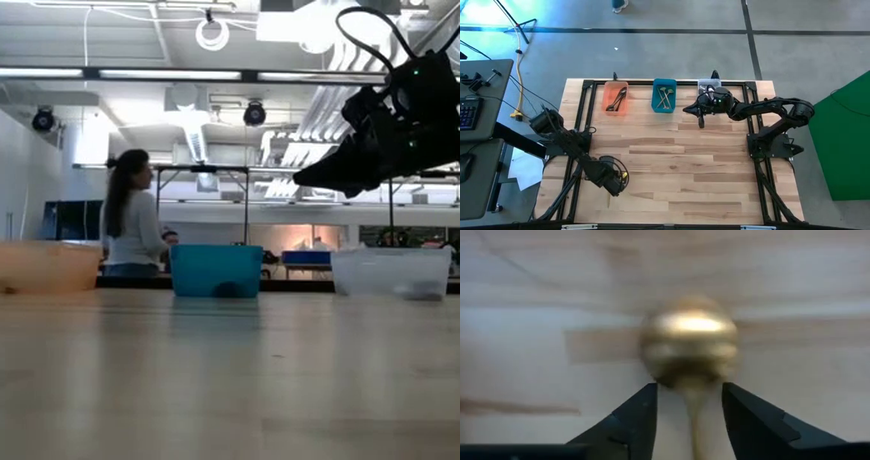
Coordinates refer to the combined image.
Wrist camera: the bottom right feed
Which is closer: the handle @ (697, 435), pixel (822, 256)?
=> Pixel (822, 256) is the nearer one.
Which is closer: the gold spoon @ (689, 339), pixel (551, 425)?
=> The gold spoon @ (689, 339) is the nearer one.
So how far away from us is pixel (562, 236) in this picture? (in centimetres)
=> Depth: 10.1 centimetres.
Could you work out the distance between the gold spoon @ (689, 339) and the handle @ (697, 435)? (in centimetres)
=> About 5.3 centimetres apart.
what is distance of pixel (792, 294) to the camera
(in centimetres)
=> The depth is 10.3 centimetres.
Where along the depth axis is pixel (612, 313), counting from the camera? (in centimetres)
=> Roughly 10.9 centimetres from the viewpoint.
